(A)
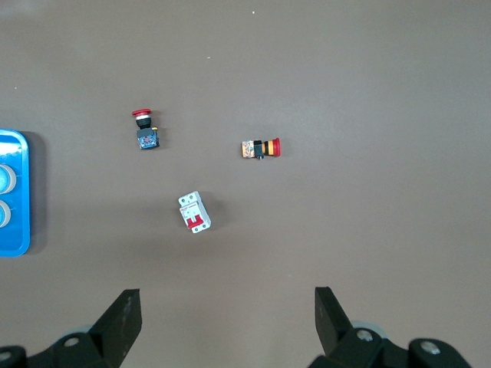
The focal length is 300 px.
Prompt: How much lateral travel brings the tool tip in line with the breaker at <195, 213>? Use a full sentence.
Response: In the left-right direction, the breaker at <195, 213> is displaced from the claw by 8.6 centimeters left.

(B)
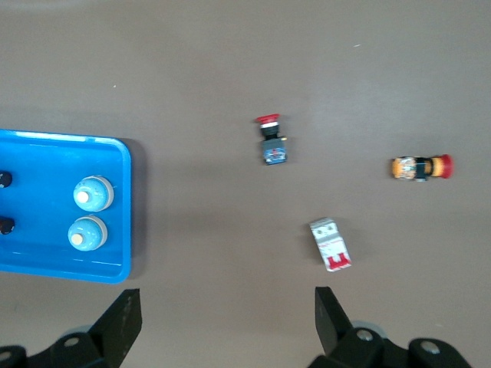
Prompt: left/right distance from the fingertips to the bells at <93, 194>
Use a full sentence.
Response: With respect to the gripper tips, the lateral displacement of the bells at <93, 194> is 24.6 centimeters left.

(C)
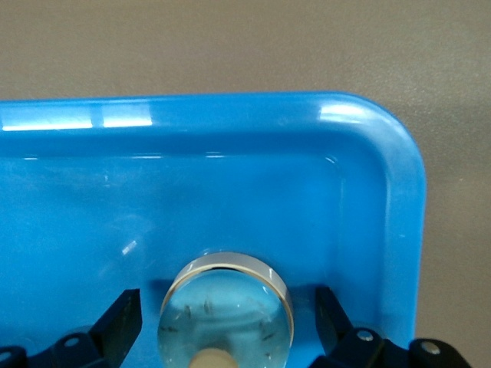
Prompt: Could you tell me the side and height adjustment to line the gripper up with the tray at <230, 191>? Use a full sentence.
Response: To aim the arm at the tray at <230, 191>, jog it 0.3 centimeters right and 5.9 centimeters up.

